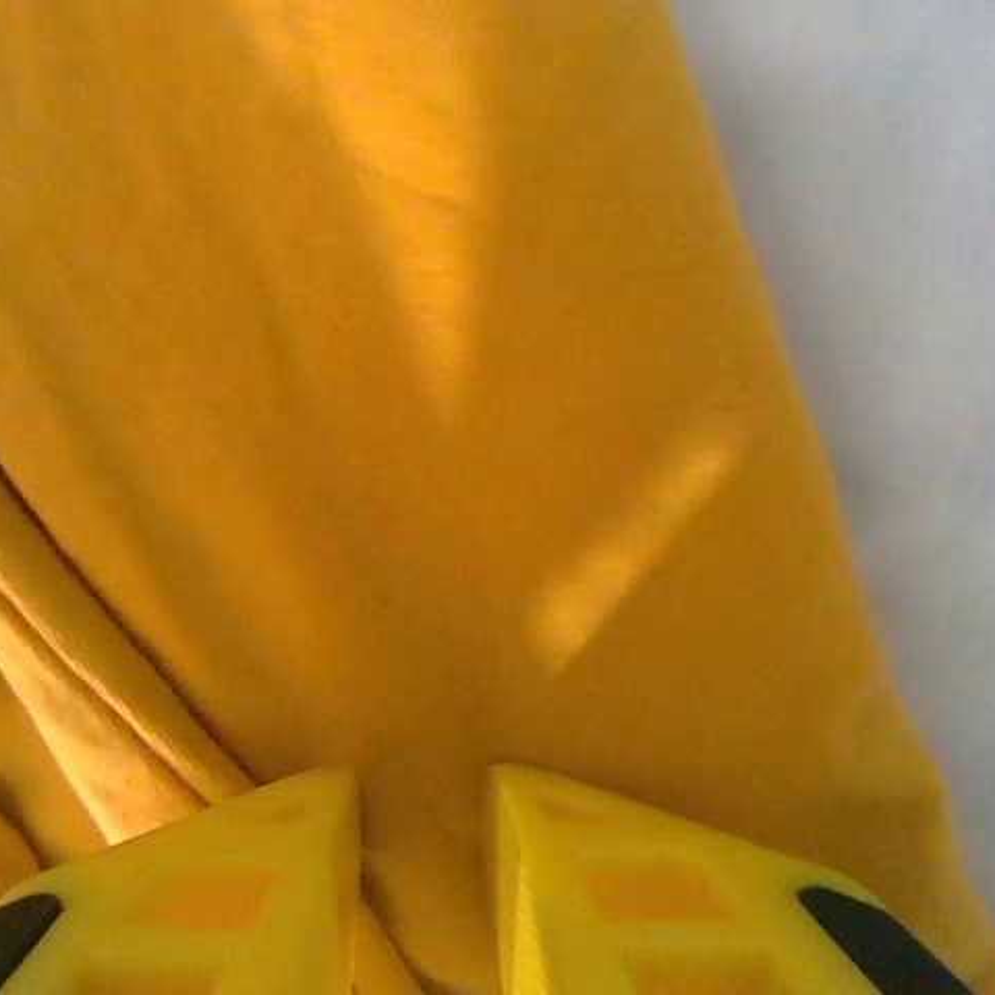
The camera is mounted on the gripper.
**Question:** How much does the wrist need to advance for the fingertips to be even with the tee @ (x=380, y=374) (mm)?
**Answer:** 11 millimetres.

